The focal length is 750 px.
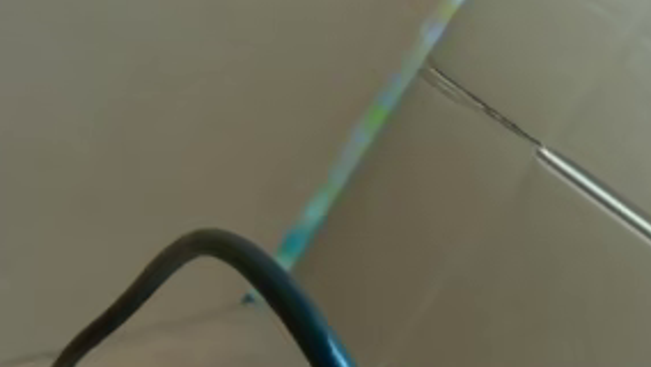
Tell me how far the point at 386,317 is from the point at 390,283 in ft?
0.175

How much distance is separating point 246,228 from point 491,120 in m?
0.367

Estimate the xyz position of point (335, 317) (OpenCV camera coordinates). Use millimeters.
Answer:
(18, 210, 1153)

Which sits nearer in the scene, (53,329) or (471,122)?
(53,329)

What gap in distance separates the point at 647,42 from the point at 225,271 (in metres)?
0.633

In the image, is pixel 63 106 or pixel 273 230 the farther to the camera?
pixel 273 230

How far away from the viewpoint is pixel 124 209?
77.6 cm

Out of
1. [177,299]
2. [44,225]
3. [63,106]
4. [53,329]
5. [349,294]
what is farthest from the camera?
[349,294]

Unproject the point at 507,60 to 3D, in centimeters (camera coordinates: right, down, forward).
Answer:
(25.1, -16.6, 102.0)

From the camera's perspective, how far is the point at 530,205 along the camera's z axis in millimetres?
1008

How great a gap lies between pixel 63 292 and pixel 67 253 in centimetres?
5.5

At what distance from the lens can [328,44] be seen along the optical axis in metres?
0.886

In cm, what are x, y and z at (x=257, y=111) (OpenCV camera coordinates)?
(-7.2, -7.8, 85.4)

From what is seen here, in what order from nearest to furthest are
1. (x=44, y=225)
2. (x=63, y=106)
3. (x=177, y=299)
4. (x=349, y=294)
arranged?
(x=63, y=106) → (x=44, y=225) → (x=177, y=299) → (x=349, y=294)

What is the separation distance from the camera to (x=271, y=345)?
1079 mm

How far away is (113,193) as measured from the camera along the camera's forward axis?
2.441ft

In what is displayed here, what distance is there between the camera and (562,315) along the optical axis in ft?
3.240

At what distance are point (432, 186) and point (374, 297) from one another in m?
0.190

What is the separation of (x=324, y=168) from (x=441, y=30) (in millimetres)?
255

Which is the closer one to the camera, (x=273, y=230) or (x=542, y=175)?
(x=542, y=175)

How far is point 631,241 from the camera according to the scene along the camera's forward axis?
94.5cm

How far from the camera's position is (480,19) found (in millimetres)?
1037

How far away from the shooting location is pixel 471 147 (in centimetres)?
104.7
